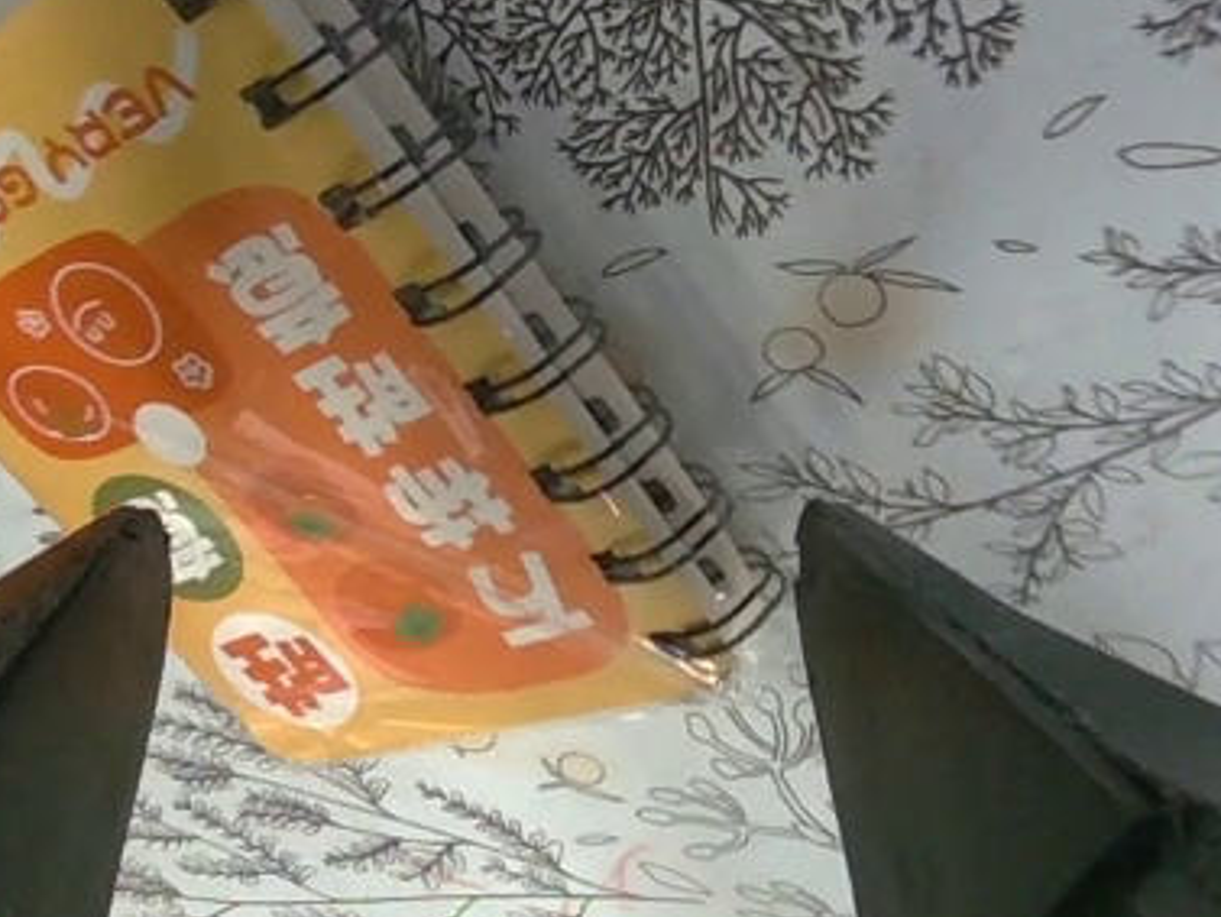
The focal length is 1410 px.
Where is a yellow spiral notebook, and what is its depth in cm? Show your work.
Location: (163, 238)
Edge pixels: (2, 26), (567, 715)
Size in pixels = √((567 - 2)² + (715 - 26)²) = 891 px
Actual size ≈ 10.3 cm
Distance from the camera = focal length · actual size / size in pixels = 1410 · 10.3 / 891 = 16.3 cm
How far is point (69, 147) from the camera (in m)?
0.15
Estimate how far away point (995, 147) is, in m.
0.13
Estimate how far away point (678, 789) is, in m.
0.20
